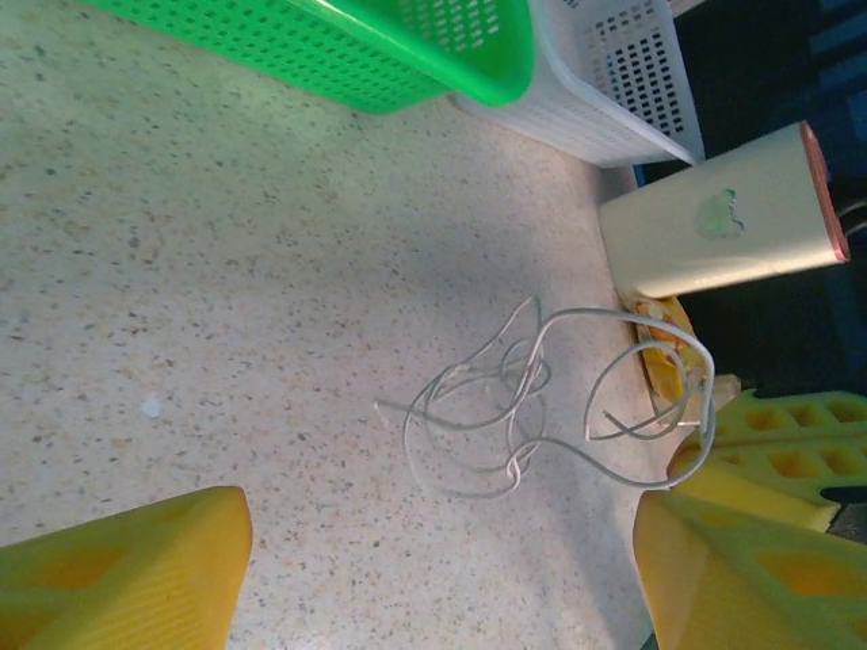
What about the white basket @ <606, 100>, within 9.1 inches of the jaw tips? Answer in JSON.
=> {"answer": false}
How far is the green basket @ <317, 46> in front of your fingers, counting only the gripper's forward direction? Measure in inches. Answer in JSON.
=> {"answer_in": 8.6}
what correction lines the end effector up with the green basket @ <317, 46>? horizontal and vertical
Measure in inches. Answer in JSON. Positive means right and up.
=> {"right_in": -2.4, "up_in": 3.0}
